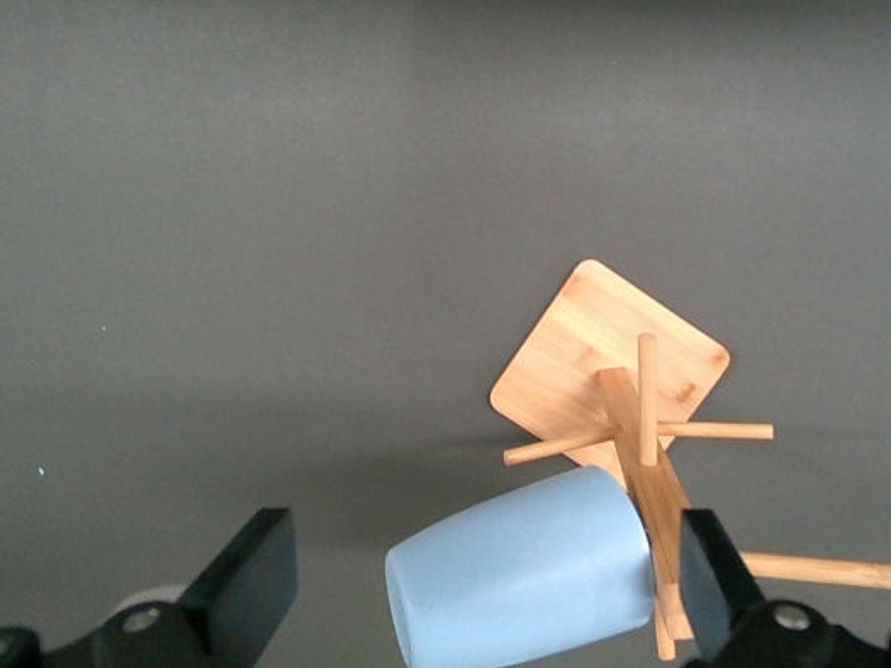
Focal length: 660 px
The cup sits 277mm from the camera.
The estimated length of the cup is 115mm.
The width of the cup is 70mm.
